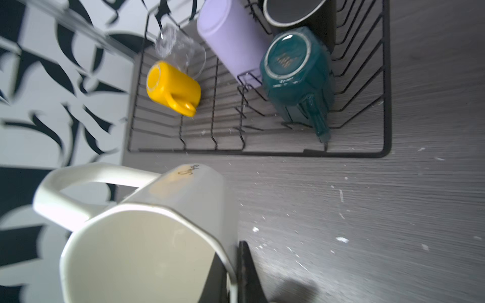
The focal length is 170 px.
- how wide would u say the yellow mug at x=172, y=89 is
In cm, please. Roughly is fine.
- 8 centimetres
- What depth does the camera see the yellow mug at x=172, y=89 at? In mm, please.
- 347 millimetres
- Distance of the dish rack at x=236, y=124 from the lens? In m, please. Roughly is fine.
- 0.37 metres
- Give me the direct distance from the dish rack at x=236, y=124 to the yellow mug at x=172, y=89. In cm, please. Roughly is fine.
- 15 centimetres
